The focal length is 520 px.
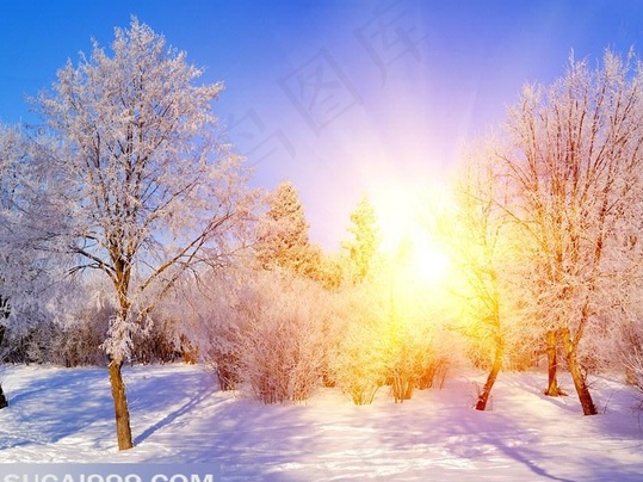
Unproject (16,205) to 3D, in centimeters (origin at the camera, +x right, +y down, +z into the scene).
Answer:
(-686, -79, 1132)

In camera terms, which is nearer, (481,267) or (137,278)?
(137,278)

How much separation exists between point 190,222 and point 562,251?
7881mm

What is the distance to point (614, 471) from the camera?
23.5ft

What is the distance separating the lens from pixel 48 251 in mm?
9836

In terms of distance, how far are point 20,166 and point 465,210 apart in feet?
34.7

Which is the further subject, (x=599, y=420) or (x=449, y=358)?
(x=449, y=358)

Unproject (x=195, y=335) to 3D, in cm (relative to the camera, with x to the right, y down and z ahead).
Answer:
(-376, 281, 1526)

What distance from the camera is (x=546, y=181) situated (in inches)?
478

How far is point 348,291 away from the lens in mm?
16894

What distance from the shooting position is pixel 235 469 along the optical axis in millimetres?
8503

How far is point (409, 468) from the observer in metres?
8.32

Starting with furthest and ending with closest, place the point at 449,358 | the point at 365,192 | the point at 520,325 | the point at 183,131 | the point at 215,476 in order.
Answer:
the point at 365,192, the point at 449,358, the point at 520,325, the point at 183,131, the point at 215,476

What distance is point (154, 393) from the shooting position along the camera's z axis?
16.6m

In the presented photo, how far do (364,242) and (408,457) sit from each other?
28178mm

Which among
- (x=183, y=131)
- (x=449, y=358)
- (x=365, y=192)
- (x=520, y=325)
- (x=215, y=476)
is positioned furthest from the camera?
(x=365, y=192)

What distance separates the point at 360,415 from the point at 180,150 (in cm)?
725

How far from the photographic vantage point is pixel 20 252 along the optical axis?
9873 mm

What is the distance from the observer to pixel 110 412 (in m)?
14.3

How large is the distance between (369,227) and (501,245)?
2358cm

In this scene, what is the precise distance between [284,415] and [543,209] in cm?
762

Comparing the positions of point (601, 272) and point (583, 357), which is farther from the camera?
point (583, 357)

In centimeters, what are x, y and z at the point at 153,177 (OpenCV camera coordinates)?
(-337, -128, 1028)
